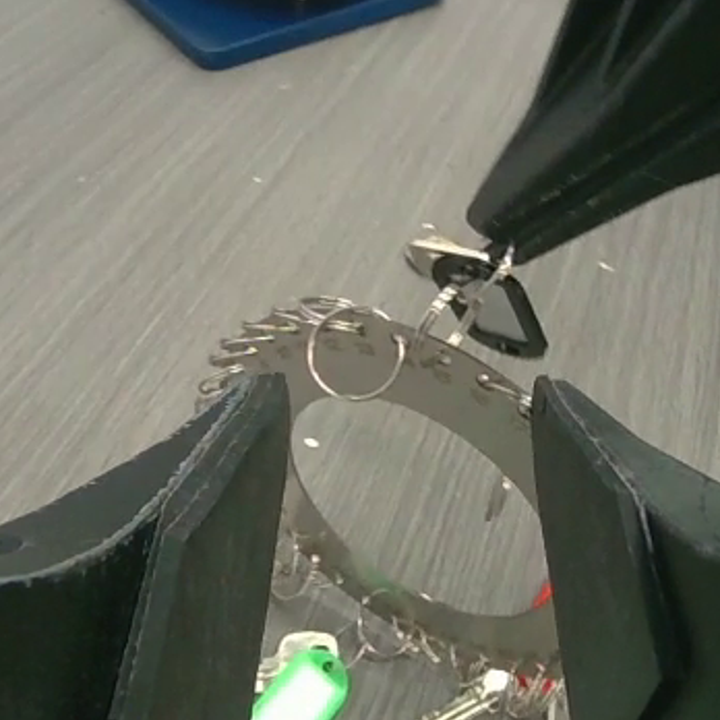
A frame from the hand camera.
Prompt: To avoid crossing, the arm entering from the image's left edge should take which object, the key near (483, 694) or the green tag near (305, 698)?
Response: the green tag

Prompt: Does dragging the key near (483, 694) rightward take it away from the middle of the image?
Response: yes

